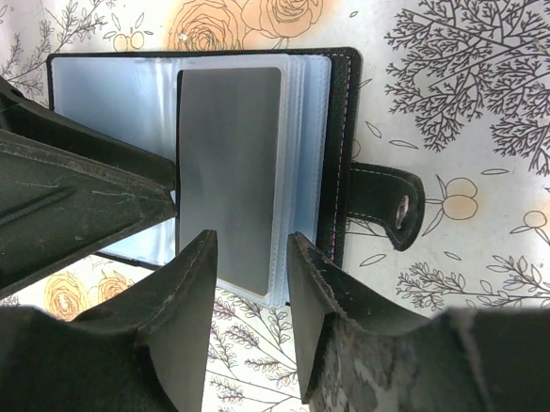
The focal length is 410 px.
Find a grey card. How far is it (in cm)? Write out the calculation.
Location: (228, 108)
Opposite edges: (223, 279), (230, 68)
Size in pixels = √((230 − 223)² + (279 − 68)²) = 211 px
Real size ≈ 8.5 cm
Depth = focal length × real size ÷ size in pixels = 410 × 8.5 ÷ 211 = 16.5 cm
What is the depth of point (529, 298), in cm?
13.5
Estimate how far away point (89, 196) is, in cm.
14.2
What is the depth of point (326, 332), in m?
0.07
